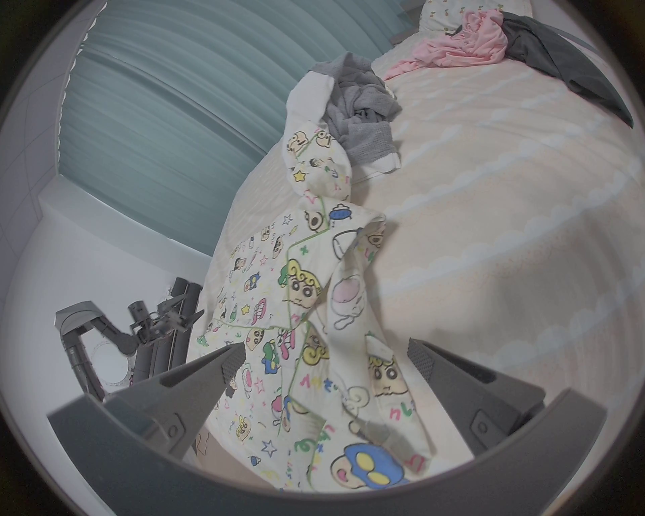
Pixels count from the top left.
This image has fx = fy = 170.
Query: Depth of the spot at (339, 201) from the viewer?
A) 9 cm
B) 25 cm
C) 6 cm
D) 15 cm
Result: D
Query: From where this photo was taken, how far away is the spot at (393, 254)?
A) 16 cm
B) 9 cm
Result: A
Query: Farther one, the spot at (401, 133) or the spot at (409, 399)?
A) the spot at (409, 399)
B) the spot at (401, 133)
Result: B
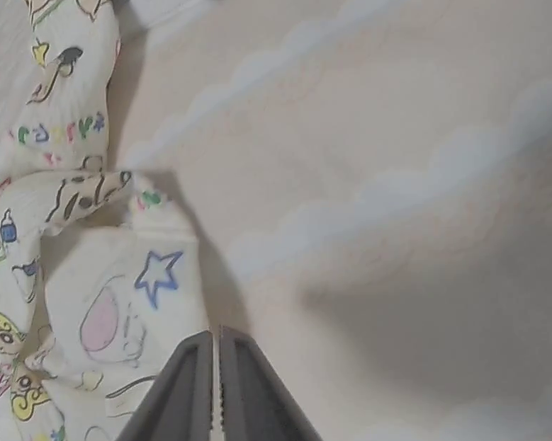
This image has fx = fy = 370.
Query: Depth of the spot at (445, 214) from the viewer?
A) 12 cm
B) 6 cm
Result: A
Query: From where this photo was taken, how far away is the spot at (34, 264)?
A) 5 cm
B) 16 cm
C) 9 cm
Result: B
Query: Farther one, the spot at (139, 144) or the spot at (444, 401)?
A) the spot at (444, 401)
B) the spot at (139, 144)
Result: B
